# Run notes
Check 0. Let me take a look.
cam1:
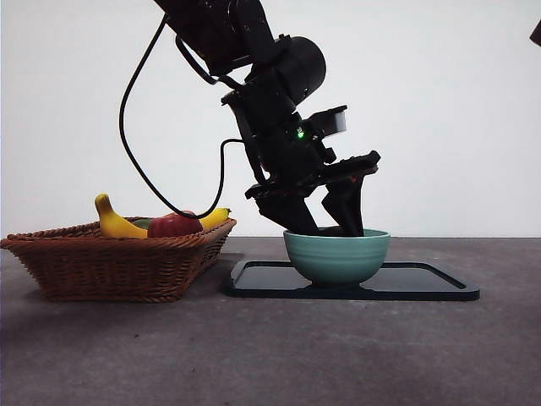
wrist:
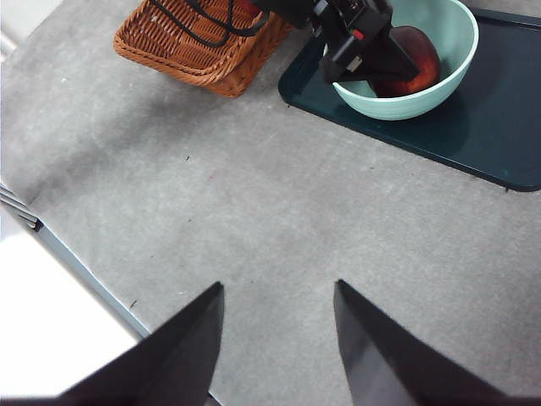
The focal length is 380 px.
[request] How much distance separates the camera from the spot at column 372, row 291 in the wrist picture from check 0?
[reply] 28.8 cm.
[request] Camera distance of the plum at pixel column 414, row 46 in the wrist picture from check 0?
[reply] It's roughly 29.9 cm from the lens.
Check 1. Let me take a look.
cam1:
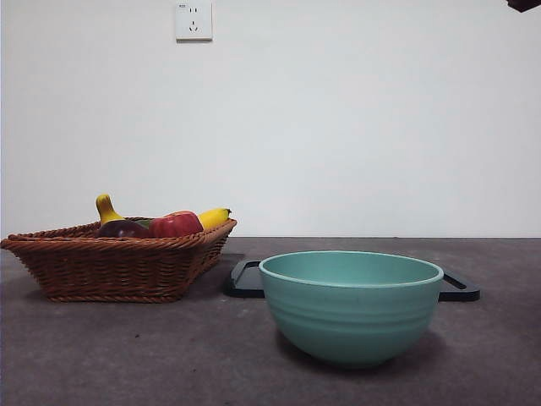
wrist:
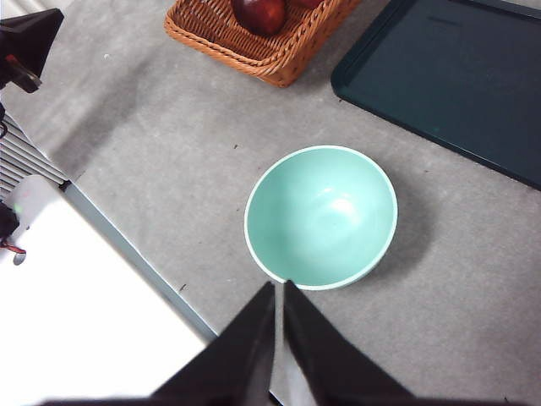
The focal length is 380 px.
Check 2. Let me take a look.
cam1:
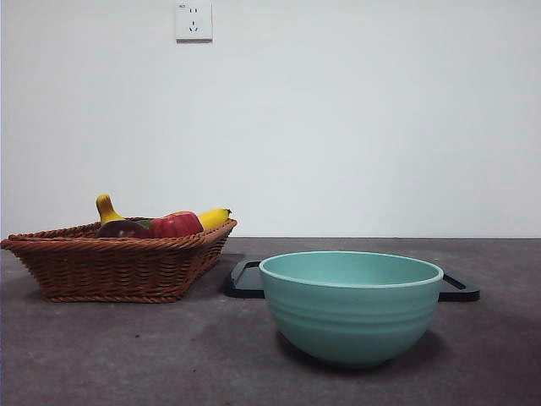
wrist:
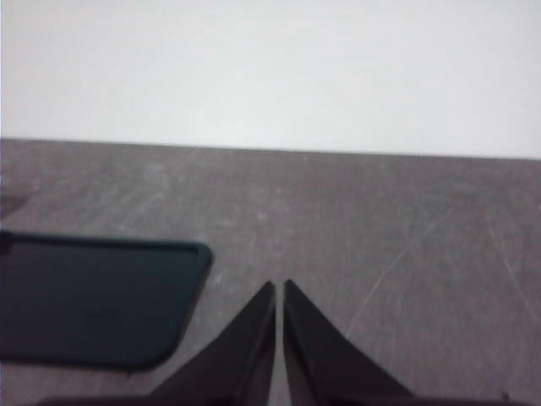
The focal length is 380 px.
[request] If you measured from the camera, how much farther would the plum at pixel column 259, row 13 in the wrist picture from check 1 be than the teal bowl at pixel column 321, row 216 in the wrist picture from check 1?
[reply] The plum at pixel column 259, row 13 in the wrist picture from check 1 is 7.4 cm farther back.
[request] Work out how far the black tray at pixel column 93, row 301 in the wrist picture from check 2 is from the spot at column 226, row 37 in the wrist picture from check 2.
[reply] I'd say 47.9 cm.
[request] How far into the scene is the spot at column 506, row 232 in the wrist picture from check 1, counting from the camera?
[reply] About 29.5 cm from the camera.
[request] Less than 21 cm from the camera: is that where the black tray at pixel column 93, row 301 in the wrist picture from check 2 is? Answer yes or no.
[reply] No.
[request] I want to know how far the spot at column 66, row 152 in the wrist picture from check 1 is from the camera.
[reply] 50.8 cm from the camera.
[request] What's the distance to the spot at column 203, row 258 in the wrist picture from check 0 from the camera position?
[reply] The spot at column 203, row 258 in the wrist picture from check 0 sits about 35.0 cm away.
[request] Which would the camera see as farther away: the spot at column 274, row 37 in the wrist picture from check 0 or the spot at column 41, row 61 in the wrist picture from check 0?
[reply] The spot at column 41, row 61 in the wrist picture from check 0, I'd say.
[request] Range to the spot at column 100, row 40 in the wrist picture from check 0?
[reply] Around 58.6 cm.
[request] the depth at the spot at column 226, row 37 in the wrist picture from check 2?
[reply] Roughly 63.7 cm from the viewpoint.
